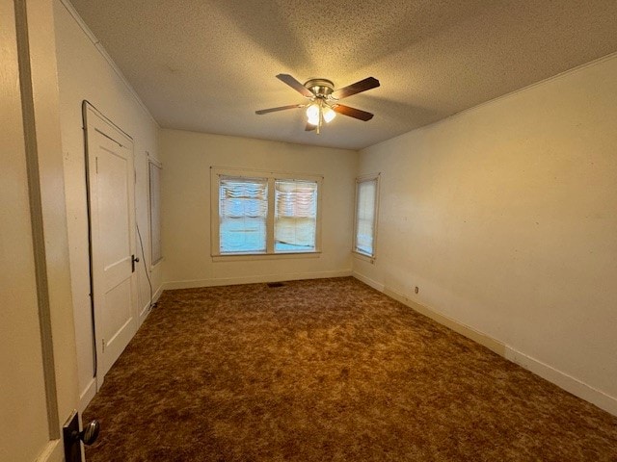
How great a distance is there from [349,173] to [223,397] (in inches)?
171

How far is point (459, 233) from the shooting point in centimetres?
316

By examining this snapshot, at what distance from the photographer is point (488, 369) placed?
244cm

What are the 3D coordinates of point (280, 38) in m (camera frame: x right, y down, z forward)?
(-0.20, -1.36, 1.87)

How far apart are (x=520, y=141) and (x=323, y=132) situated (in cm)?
247

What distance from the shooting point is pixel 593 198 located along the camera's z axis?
206cm

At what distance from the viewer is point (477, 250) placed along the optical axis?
294 centimetres

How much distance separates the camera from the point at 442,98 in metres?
2.78

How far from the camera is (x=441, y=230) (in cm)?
341

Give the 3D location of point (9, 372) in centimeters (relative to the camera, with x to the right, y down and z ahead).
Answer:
(-52, 25, 46)

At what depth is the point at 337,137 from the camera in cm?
437

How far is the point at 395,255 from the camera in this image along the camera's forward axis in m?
4.25

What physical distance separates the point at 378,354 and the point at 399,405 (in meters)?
0.67

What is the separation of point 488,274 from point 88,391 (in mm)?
3679

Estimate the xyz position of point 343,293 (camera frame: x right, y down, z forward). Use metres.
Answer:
(0.59, 1.04, 4.45)

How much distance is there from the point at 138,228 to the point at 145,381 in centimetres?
164

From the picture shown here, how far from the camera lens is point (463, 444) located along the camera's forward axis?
1655 mm

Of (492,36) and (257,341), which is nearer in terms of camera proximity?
(492,36)

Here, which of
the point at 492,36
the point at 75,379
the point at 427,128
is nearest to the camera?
the point at 75,379

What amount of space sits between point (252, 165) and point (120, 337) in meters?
3.13

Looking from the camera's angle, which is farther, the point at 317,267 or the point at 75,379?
the point at 317,267

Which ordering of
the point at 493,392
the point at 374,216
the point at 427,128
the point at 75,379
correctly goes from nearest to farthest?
the point at 75,379
the point at 493,392
the point at 427,128
the point at 374,216

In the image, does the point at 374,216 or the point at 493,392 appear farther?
the point at 374,216
